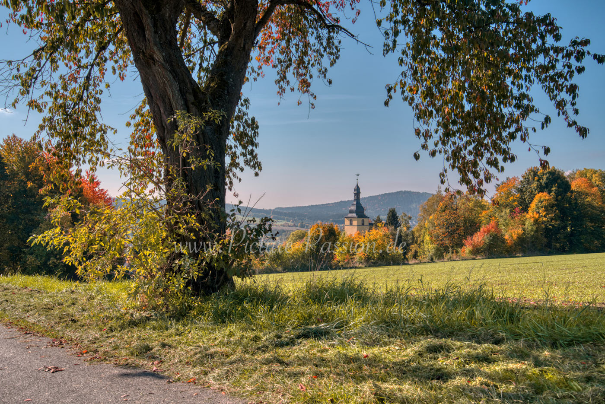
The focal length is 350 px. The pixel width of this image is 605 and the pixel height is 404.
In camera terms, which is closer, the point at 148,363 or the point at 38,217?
the point at 148,363

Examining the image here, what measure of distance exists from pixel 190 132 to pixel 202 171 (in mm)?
813

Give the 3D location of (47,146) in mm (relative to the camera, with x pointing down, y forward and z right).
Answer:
(-1462, 9070, -6683)

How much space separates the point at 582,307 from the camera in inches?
171

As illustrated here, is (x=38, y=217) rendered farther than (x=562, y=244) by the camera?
No

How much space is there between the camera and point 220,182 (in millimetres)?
6449

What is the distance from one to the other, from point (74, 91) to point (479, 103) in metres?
9.45

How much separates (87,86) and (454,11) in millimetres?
8484

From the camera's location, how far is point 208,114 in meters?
5.86

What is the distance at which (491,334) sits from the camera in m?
3.74

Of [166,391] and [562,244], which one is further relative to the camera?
[562,244]

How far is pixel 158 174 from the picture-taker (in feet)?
20.1

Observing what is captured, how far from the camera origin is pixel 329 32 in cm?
944

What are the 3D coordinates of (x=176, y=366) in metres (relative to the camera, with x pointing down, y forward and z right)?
(1.71, 3.59, -1.30)

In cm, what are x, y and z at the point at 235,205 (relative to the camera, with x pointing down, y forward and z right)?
(6, 612, -119)

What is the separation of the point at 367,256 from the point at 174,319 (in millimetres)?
23605

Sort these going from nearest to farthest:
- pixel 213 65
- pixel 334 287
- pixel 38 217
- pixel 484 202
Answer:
1. pixel 334 287
2. pixel 213 65
3. pixel 38 217
4. pixel 484 202

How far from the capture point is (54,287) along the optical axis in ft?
27.7

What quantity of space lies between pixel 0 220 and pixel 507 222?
57.9 meters

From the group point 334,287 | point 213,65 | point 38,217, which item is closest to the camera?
point 334,287

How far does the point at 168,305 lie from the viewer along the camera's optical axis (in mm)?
5395

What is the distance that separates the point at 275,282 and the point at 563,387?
5.15 m

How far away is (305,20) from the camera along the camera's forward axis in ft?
31.7
